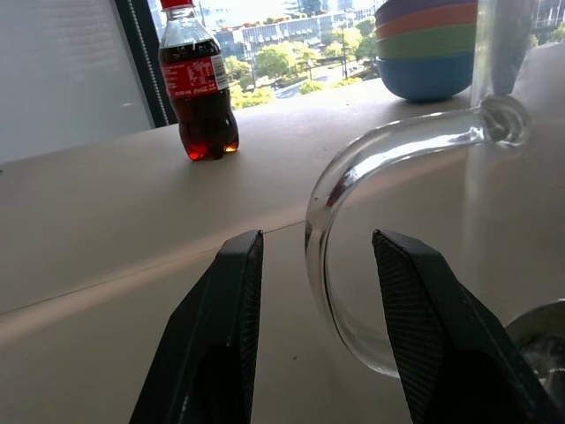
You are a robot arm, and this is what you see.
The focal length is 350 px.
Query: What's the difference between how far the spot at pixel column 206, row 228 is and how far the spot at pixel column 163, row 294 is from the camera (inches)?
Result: I'd say 2.1 inches.
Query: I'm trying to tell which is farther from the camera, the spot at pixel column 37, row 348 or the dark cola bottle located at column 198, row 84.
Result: the dark cola bottle located at column 198, row 84
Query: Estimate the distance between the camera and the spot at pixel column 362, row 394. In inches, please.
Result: Somewhere near 3.6 inches.
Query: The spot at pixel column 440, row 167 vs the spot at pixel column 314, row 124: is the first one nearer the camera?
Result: Yep.
